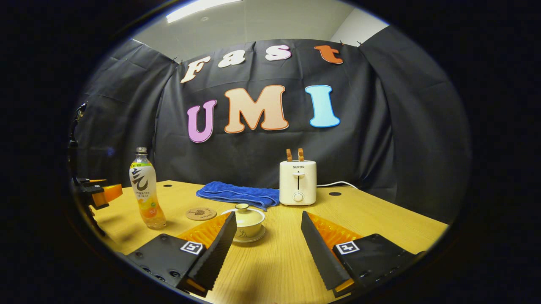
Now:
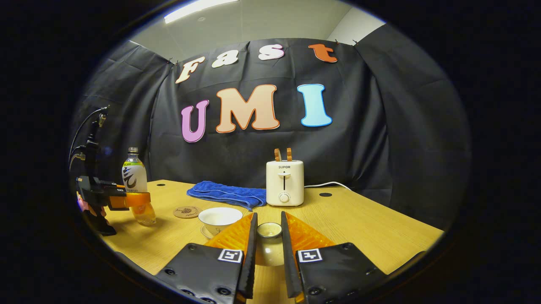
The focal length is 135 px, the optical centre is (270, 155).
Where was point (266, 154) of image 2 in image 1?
[275, 155]
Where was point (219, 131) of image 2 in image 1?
[228, 131]
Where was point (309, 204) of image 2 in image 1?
[320, 203]
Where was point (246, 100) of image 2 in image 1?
[254, 101]
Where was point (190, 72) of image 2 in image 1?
[195, 72]
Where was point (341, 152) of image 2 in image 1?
[349, 152]
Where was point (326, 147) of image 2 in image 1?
[334, 148]
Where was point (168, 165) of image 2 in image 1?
[174, 166]
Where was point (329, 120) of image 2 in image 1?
[337, 120]
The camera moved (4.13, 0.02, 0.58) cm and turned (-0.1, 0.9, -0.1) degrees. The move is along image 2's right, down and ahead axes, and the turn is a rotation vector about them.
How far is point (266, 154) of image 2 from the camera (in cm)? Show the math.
Same point in image 1: (275, 155)
Lens distortion: small
Without the rotation = (275, 155) rotated by (0.1, -0.9, 0.1) degrees = (273, 155)
Shift in x = 273 − 266 = 7 px, too small to triangulate
Depth ≈ 78.3 cm
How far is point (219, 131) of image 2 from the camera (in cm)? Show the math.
Same point in image 1: (228, 131)
Lens distortion: small
Without the rotation = (228, 131) rotated by (0.1, -0.9, 0.1) degrees = (226, 131)
Shift in x = 226 − 219 = 7 px, too small to triangulate
Depth ≈ 79.6 cm
